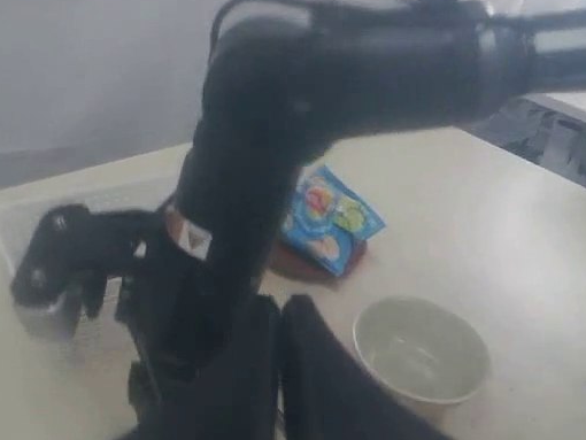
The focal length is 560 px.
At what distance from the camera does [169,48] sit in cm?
109.9

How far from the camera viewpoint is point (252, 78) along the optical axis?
0.897ft

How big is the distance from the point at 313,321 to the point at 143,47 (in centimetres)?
105.5

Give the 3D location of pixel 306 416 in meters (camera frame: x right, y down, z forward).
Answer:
(0.002, 0.025, 0.074)

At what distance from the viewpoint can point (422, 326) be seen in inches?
22.65

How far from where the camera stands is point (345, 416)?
72 millimetres

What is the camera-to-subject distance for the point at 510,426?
0.53 meters

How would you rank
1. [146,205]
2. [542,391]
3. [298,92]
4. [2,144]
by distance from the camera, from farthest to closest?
[2,144]
[146,205]
[542,391]
[298,92]

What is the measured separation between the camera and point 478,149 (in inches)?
41.79

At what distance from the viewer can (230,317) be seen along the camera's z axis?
1.099 ft

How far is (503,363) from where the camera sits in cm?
60.0

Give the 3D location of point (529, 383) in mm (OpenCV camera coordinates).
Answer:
(236, 163, 582)

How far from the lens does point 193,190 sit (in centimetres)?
31.1

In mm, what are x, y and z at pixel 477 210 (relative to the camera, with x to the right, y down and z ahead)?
(279, -14, 863)

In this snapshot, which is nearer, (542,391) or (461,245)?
(542,391)

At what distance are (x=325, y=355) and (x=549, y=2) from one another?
239.1 centimetres

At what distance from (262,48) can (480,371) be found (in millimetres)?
383

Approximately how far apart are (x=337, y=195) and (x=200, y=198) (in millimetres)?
386

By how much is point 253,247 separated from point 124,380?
0.26 meters

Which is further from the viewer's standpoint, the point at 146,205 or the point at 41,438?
the point at 146,205

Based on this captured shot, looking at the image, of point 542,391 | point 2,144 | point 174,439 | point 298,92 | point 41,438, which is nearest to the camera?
point 174,439

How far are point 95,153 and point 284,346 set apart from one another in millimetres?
1096

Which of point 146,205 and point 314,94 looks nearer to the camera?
point 314,94
